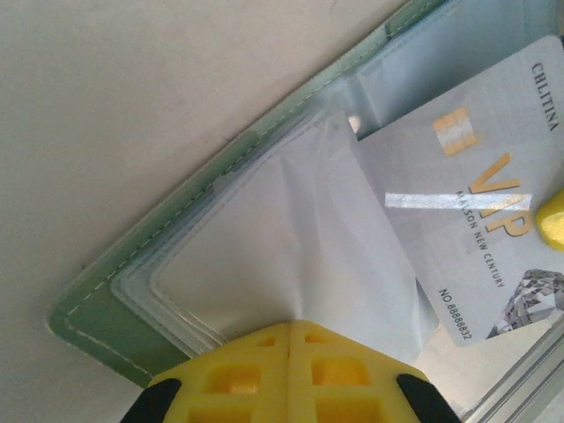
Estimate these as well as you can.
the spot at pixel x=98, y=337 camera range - 79 millimetres
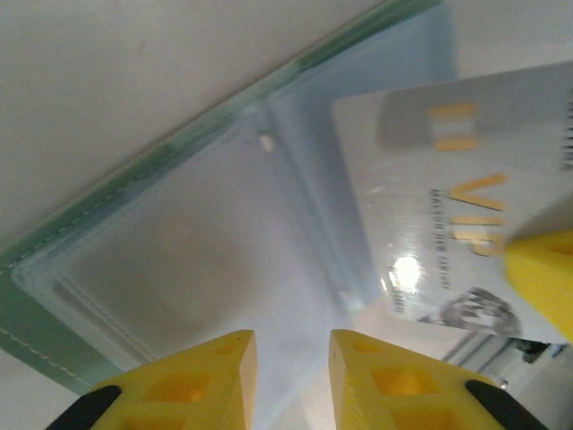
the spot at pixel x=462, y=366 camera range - 241 millimetres
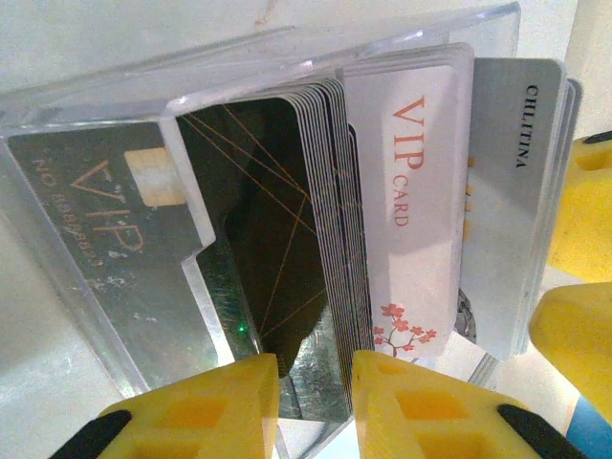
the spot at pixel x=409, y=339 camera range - 113 millimetres
